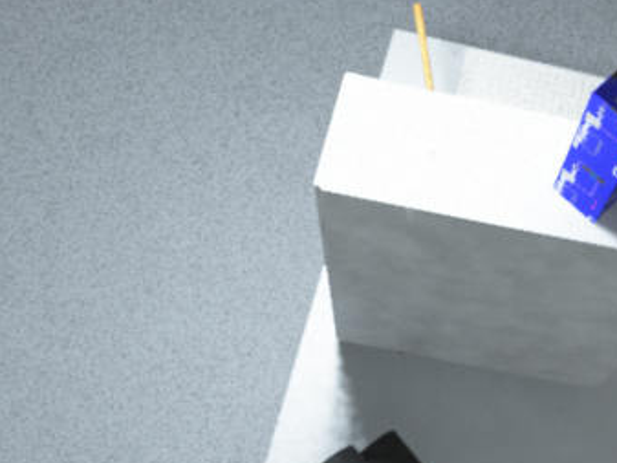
Q: How far apart, point to point, are the spot at 346,449 and the keyboard near 524,85 (cm)?
A: approx. 93.4 centimetres
Q: Calculate the distance from the spot at 374,324 to the spot at 416,312. (in cm)
A: approx. 11.5 centimetres
Q: farther from camera: the keyboard near 524,85 or the spot at 281,312?
A: the spot at 281,312
Q: Judging by depth only, is the spot at 346,449 nearer to the viewer than the spot at 612,136? Write 1 for yes and 0 for no.
A: 0
Q: Please compare the spot at 513,132 and the spot at 416,312 and say which is nearer to the camera.
A: the spot at 513,132
Q: How far off is the spot at 357,77 from whoever took this picture (cm)?
A: approx. 95.9 centimetres
